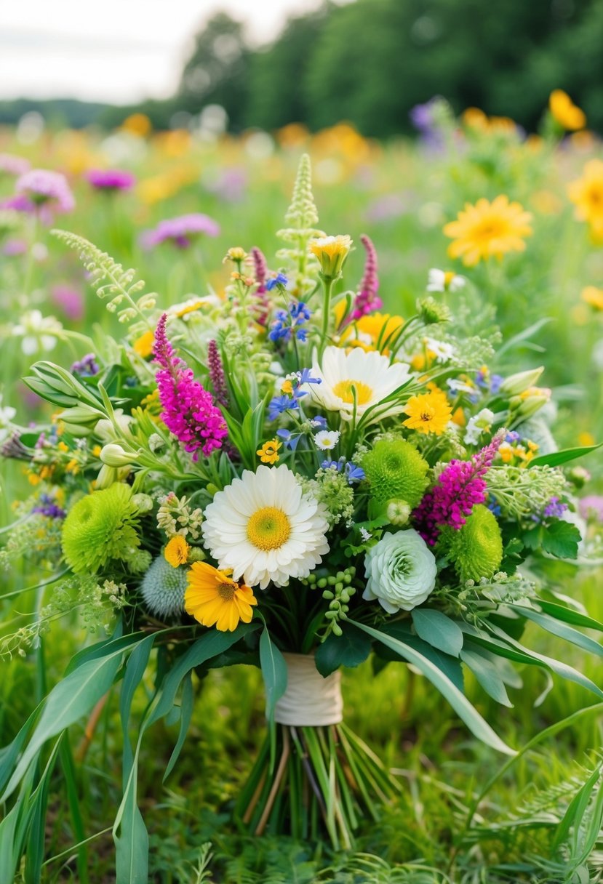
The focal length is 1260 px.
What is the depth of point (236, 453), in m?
0.81
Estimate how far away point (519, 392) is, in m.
0.85
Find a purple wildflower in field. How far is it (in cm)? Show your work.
Location: (187, 401)
Edges: (158, 322), (208, 456)
Apparent span = √((208 - 158)² + (456 - 322)²) = 143 px
Physical span ≈ 8.5 cm
Depth = focal length × physical span / apparent span = 1260 × 8.5 / 143 = 74.9 cm
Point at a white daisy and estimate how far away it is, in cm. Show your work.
Location: (266, 528)
Edges: (206, 509), (328, 547)
Apparent span = √((328 - 206)² + (547 - 509)²) = 128 px
Physical span ≈ 7.7 cm
Depth = focal length × physical span / apparent span = 1260 × 7.7 / 128 = 75.8 cm
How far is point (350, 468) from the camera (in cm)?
77.4
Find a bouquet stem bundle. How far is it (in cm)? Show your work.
Location: (315, 785)
Edges: (241, 794), (389, 774)
Apparent span = √((389 - 241)² + (794 - 774)²) = 149 px
Physical span ≈ 10.7 cm
Depth = focal length × physical span / apparent span = 1260 × 10.7 / 149 = 90.5 cm
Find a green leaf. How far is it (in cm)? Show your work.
Location: (444, 688)
Edges: (356, 623), (513, 754)
Apparent span = √((513 - 356)² + (754 - 623)²) = 204 px
Physical span ≈ 10.9 cm
Depth = focal length × physical span / apparent span = 1260 × 10.9 / 204 = 67.3 cm
